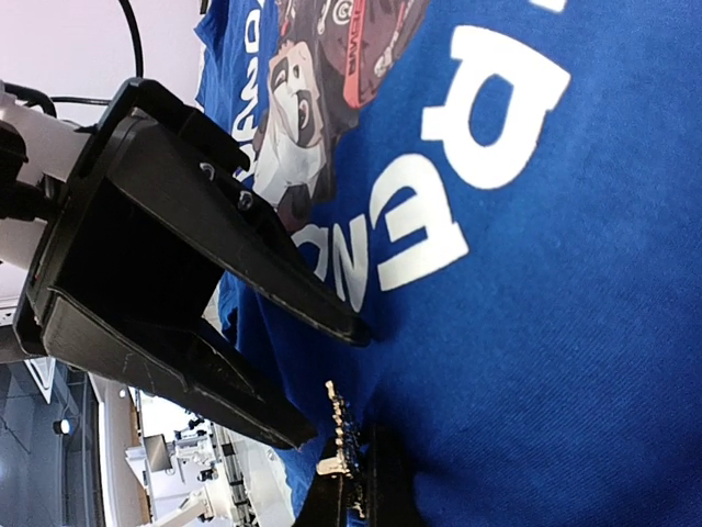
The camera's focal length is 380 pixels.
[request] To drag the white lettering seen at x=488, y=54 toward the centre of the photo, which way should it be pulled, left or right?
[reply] left
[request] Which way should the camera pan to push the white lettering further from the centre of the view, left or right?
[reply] left
